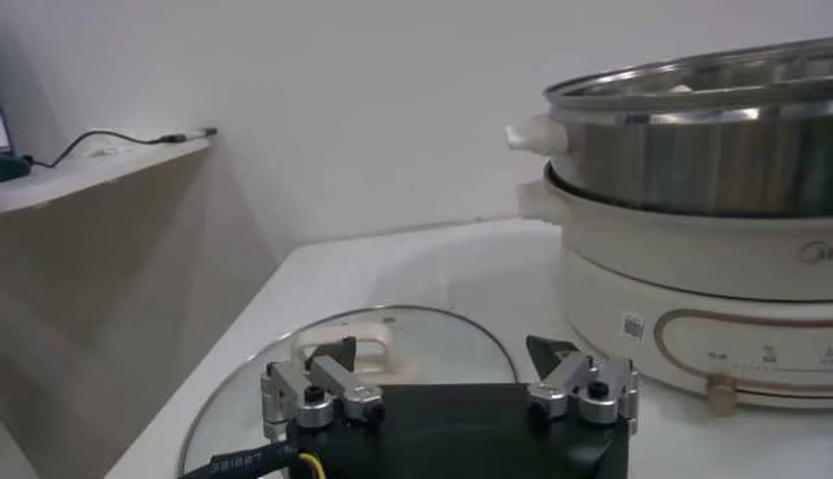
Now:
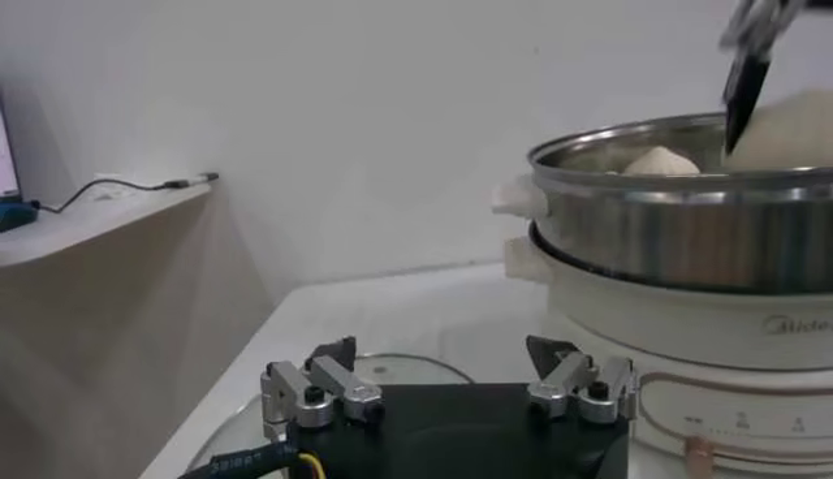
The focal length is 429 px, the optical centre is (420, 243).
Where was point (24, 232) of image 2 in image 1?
[17, 183]
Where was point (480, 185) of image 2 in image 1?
[488, 137]
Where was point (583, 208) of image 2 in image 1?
[605, 136]
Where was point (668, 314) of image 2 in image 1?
[694, 245]
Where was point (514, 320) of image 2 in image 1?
[524, 272]
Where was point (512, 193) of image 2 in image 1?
[529, 128]
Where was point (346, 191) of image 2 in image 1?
[349, 145]
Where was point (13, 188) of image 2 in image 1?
[5, 144]
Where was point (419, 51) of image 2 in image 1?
out of view
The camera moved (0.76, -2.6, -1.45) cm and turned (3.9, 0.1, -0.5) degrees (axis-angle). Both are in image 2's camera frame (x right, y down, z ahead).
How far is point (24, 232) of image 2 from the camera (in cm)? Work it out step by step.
Match in image 1: (17, 183)
Lens distortion: small
Corrected for the turn = (17, 183) rotated by (-3.9, -0.1, 0.5) degrees = (19, 209)
Parallax in y = 209 - 232 = -23 px
Pixels from centre = 209 - 243 = -34 px
Depth = (focal length * move down - pixels from centre * move ahead) / parallax = (429 * (-2.6) - (-34) * (-1.45)) / (-23) = (-1115.4 - 49.3) / (-23) = -1164.7 / (-23) = 50.6 cm
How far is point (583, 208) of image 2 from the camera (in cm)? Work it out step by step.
Match in image 1: (605, 136)
Lens distortion: small
Corrected for the turn = (605, 136) rotated by (-3.9, -0.1, 0.5) degrees = (602, 168)
Parallax in y = 168 - 208 = -40 px
Pixels from centre = 168 - 243 = -75 px
Depth = (focal length * move down - pixels from centre * move ahead) / parallax = (429 * (-2.6) - (-75) * (-1.45)) / (-40) = (-1115.4 - 108.75) / (-40) = -1224.15 / (-40) = 30.6 cm
